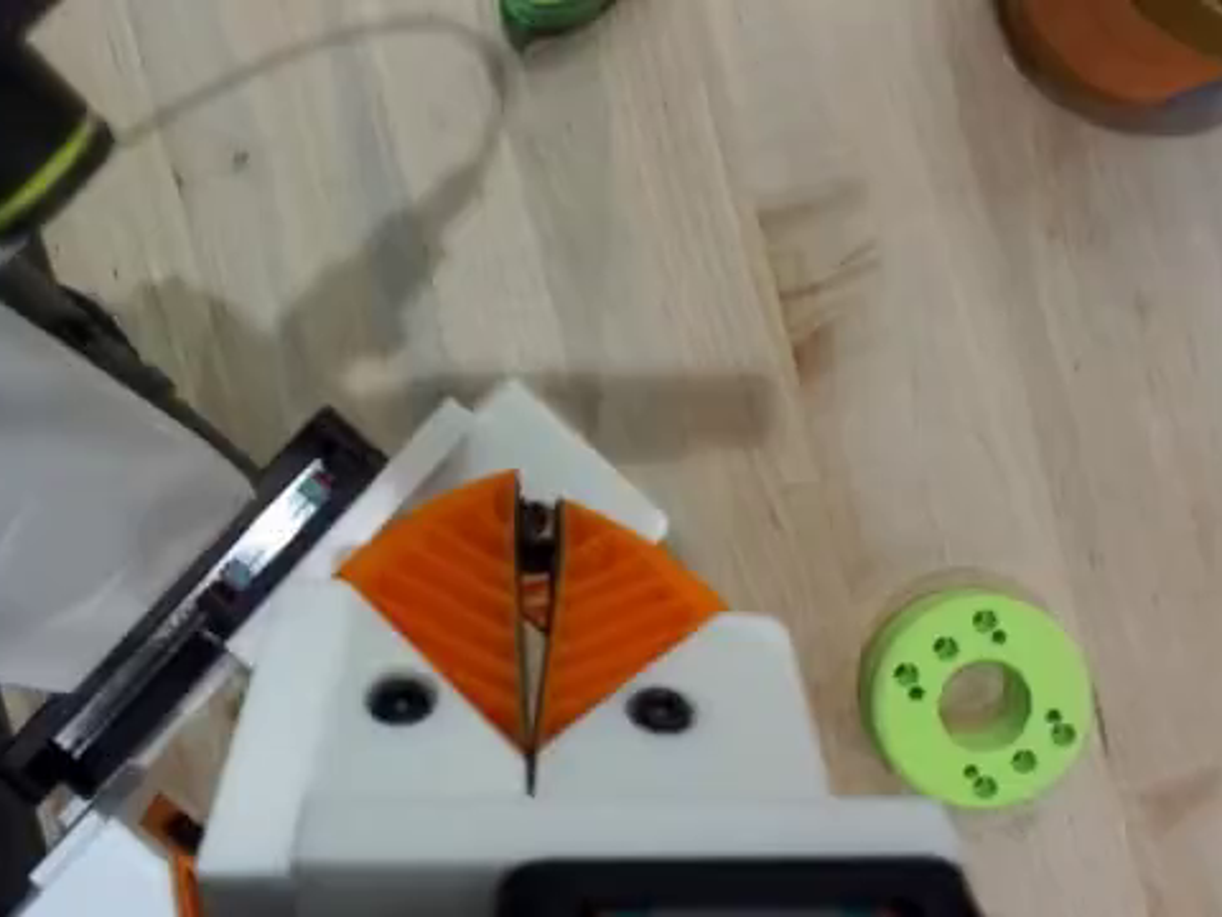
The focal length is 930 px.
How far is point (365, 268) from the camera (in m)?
0.39
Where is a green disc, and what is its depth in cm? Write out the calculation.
Position in the image: (983, 765)
Opposite edges: (861, 697), (1090, 697)
Size in pixels = 1090 - 861 = 229 px
Real size ~ 9.2 cm
Distance = focal length * real size / size in pixels = 930 * 9.2 / 229 = 37.4 cm
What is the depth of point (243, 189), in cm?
38.4
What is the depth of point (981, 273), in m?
0.39
